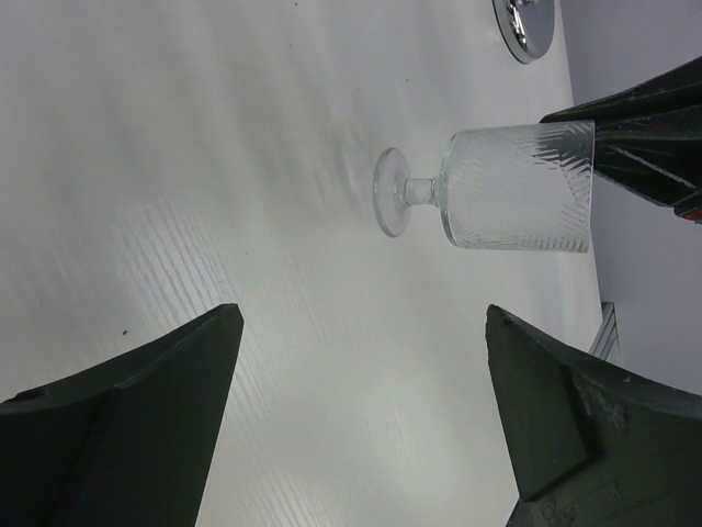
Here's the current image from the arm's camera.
Guess how far the surface at x=286, y=256 is from the lens.
Answer: 25.7 centimeters
From the surface at x=375, y=33, how far is the surface at x=155, y=303?
Answer: 25.0 centimeters
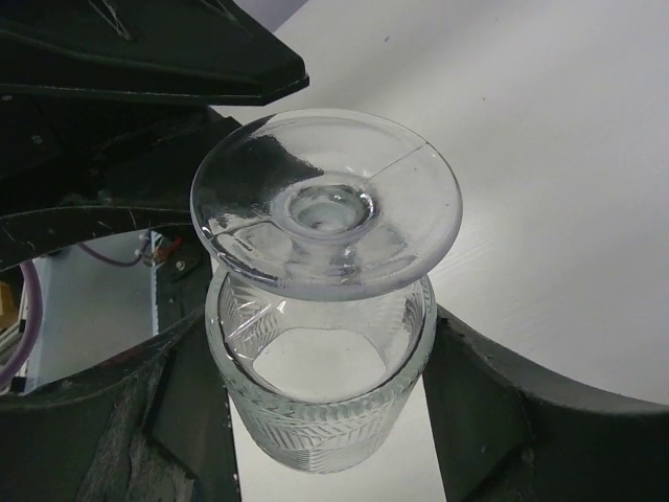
Guess how far the surface at x=418, y=45 is from the lens.
Answer: 49.0 centimeters
From the surface at x=418, y=45, how far is the surface at x=325, y=229?
Answer: 48.2 centimeters
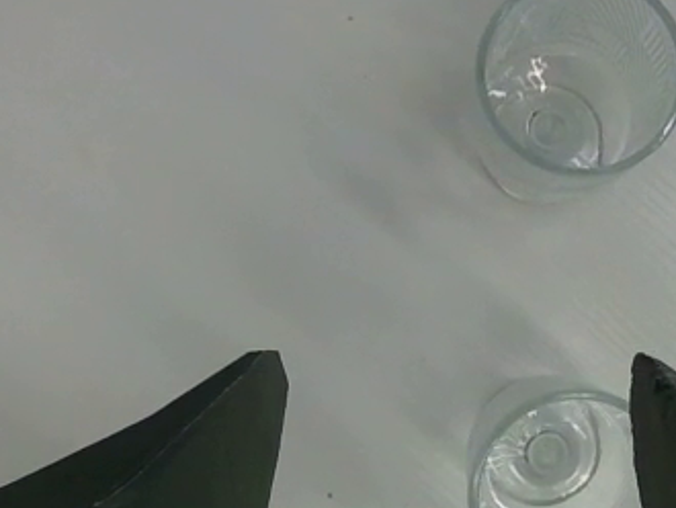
Guess how far the surface at x=537, y=64 is from the lens.
Answer: 35.8 centimeters
From the surface at x=367, y=496, how far is the surface at x=470, y=5?
Answer: 22.8 centimeters
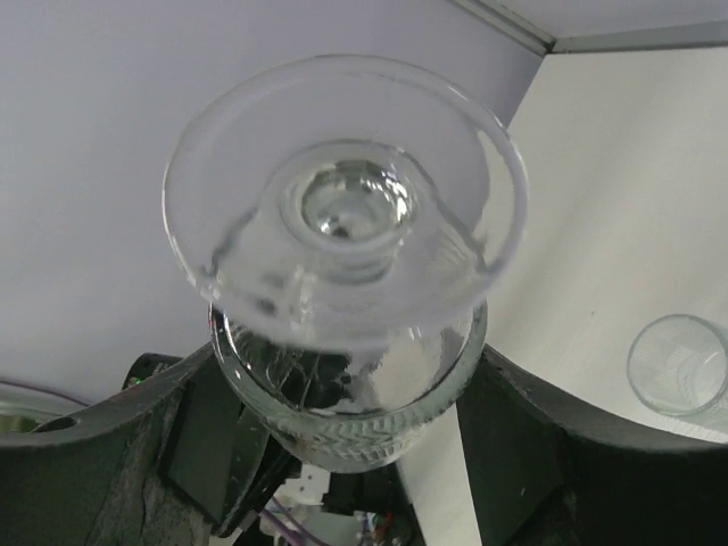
Guess how far the surface at x=721, y=250 is from the lens.
Answer: 38.8 centimeters
From the surface at x=26, y=79, how far is the surface at x=587, y=271?
Answer: 82.0 centimeters
